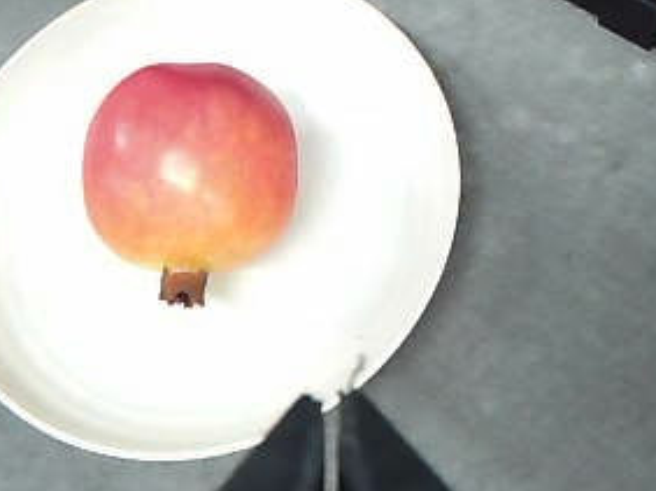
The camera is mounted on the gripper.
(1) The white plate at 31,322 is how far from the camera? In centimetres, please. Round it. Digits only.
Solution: 40
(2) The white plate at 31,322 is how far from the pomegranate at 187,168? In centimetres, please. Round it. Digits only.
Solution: 9
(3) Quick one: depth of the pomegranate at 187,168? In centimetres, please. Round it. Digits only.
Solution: 36
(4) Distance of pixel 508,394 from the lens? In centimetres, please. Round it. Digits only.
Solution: 37
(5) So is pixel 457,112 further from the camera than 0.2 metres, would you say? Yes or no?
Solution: yes
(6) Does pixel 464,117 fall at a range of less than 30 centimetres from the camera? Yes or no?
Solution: no
